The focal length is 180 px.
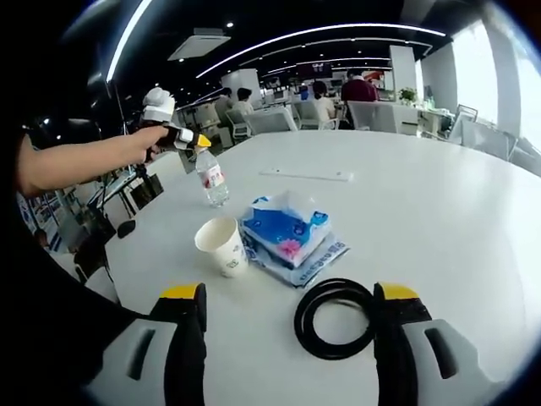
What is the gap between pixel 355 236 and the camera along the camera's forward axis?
31.0 centimetres

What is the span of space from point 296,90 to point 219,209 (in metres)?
3.859

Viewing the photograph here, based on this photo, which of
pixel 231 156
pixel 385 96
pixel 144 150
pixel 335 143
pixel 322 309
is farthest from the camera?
pixel 385 96

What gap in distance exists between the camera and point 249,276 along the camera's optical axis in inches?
11.10

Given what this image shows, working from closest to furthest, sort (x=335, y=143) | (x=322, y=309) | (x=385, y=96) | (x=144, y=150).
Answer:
(x=322, y=309), (x=144, y=150), (x=335, y=143), (x=385, y=96)

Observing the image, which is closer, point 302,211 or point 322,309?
point 322,309

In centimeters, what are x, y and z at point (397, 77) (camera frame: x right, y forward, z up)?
(300.9, 309.0, 341.7)

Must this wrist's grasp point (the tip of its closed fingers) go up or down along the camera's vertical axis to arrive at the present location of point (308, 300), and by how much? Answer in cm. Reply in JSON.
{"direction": "down", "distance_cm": 7.1}

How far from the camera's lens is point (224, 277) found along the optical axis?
0.287 meters

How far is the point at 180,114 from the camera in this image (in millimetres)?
4128

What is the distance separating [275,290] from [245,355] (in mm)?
113

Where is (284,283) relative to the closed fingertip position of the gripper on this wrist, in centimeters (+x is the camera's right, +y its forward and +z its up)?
(-1.1, 13.2, -6.5)

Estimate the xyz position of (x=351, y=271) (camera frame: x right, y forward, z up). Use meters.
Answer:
(0.105, 0.254, -0.102)

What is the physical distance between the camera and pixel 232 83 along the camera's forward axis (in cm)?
392.4

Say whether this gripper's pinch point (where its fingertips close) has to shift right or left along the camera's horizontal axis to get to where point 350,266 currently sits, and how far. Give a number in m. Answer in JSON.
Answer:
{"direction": "right", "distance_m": 0.094}

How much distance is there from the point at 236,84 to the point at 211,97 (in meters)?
1.202

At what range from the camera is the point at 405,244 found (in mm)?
265

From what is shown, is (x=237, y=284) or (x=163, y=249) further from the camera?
(x=163, y=249)

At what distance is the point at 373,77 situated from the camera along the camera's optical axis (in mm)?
3590

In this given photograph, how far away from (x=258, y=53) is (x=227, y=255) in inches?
223.32

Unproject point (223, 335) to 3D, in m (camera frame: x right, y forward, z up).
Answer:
(-0.088, 0.197, -0.186)

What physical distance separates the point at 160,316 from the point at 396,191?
19.39 inches

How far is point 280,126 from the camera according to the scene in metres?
1.156

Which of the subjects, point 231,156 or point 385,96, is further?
point 385,96

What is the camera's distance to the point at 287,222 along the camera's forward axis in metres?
0.300

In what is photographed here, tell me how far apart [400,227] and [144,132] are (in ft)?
1.713

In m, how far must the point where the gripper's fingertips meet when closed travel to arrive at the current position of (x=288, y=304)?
0.133
